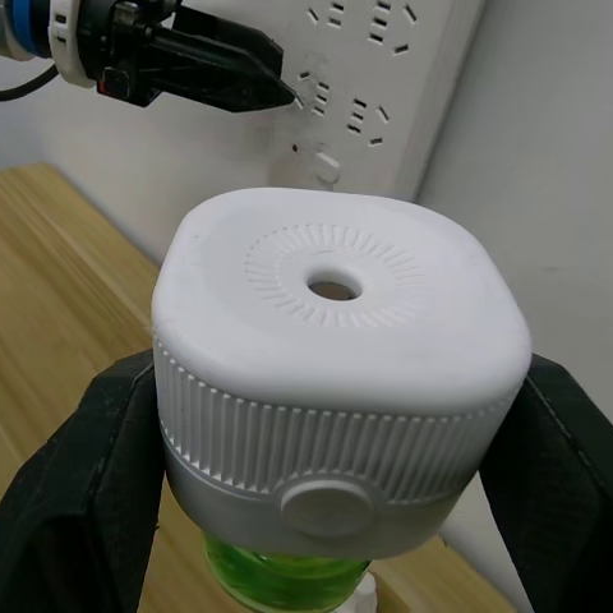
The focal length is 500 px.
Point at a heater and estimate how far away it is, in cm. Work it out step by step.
Position in the image: (340, 369)
Edges: (154, 362), (518, 388)
Size in the image = √((518 − 154)² + (388 − 362)²) = 365 px
Actual size ≈ 5.0 cm
Distance from the camera = focal length × actual size ÷ size in the image = 500 × 5.0 ÷ 365 = 6.8 cm
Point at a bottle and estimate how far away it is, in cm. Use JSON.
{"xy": [285, 567], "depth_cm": 8.7}
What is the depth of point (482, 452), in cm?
7.3
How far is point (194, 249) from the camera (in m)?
0.08
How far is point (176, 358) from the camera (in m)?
0.07
